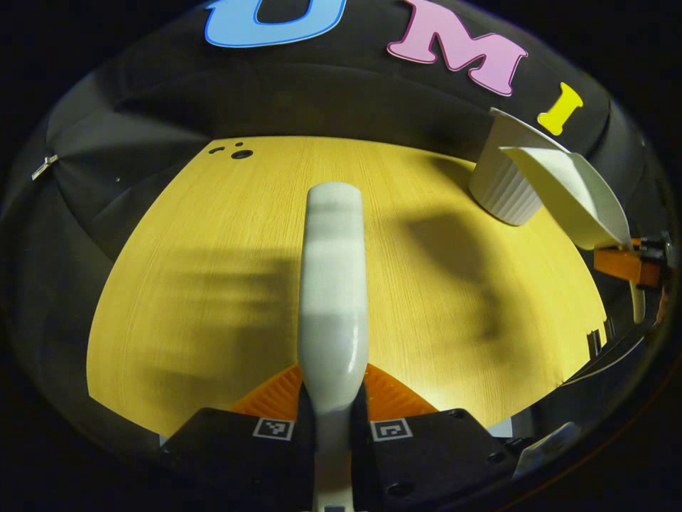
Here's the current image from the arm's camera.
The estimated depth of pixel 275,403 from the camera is 8 centimetres.
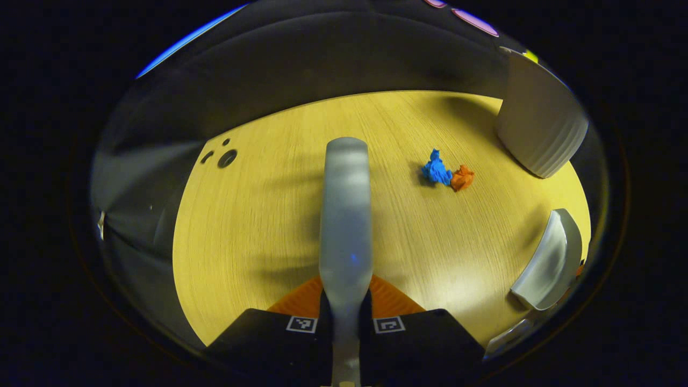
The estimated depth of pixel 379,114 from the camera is 29 centimetres.
